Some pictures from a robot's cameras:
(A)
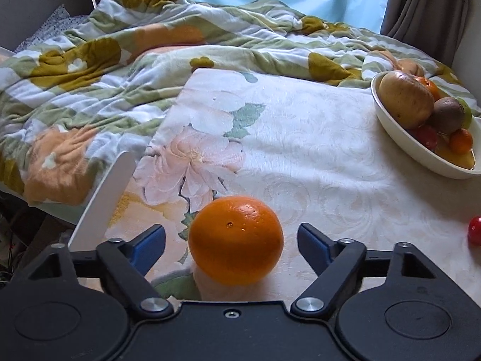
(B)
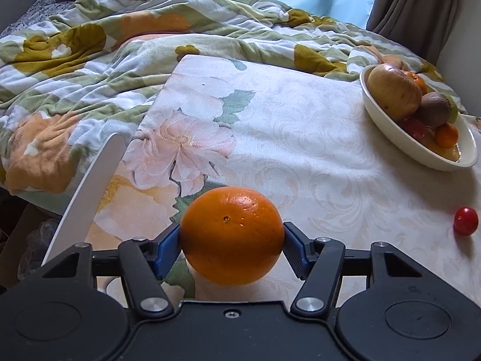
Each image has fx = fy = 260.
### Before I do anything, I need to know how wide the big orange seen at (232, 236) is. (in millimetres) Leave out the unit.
53

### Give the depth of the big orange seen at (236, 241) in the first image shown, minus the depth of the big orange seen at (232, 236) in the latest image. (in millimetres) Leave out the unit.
22

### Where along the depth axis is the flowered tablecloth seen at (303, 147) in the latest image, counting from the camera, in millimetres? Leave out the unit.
242

